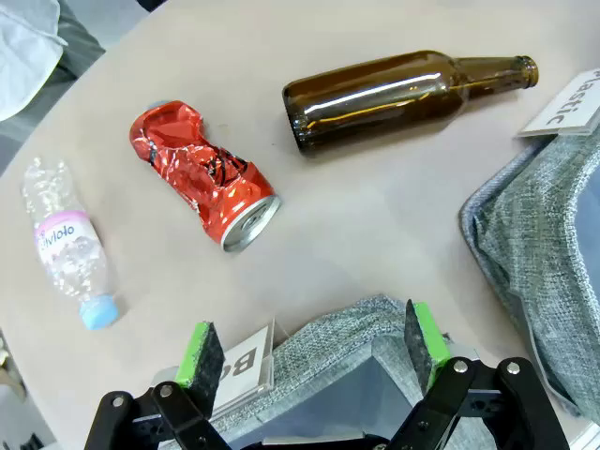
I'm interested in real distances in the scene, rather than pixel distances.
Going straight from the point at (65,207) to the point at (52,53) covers 35.7 centimetres.
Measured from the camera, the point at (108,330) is 26.3 centimetres away.
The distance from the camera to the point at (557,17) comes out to 22.7 centimetres.
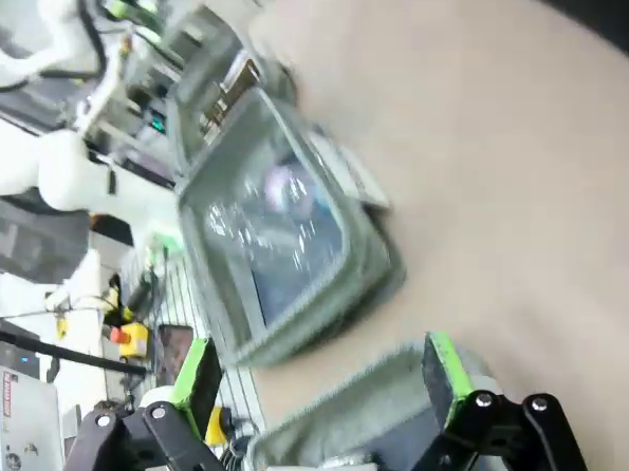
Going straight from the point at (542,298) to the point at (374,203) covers 19.7 centimetres.
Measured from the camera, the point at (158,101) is 216.4 centimetres away.
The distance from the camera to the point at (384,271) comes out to 36.7 centimetres.
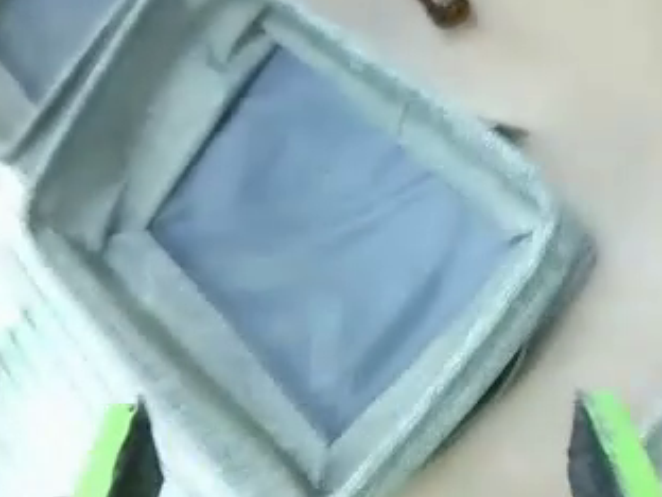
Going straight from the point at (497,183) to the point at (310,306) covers 13.8 centimetres.
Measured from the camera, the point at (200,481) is 64.4 centimetres away.
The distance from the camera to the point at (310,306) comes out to 46.6 centimetres.
